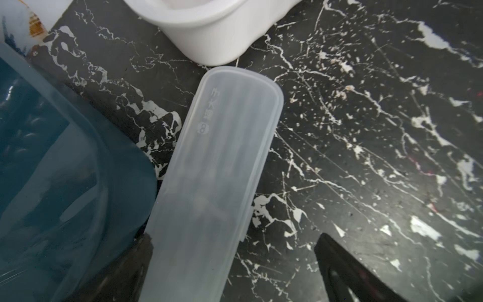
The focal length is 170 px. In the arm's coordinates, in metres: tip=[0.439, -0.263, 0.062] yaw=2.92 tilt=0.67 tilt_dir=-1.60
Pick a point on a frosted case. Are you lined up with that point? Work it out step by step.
Frosted case: pixel (229, 146)
Going straight down, the gripper lands at: (245, 222)
Error right in the picture ≈ -0.011 m
Error up in the picture ≈ 0.060 m
Picture right, in the arm's axes = (cos(yaw), sin(yaw)) = (cos(2.92), sin(2.92)) = (-0.976, 0.220)
Picture up, in the arm's axes = (-sin(yaw), cos(yaw)) = (-0.220, -0.976)
Move = error right * picture right + error up * picture up = -0.011 * (-0.976, 0.220) + 0.060 * (-0.220, -0.976) = (-0.002, -0.061) m
Goal = tip + move = (0.439, -0.263) + (-0.002, -0.061) = (0.437, -0.324) m
Distance to move = sqrt((-0.002)^2 + (-0.061)^2) = 0.061 m
Lined up (within 0.02 m)? 0.061 >= 0.02, so no
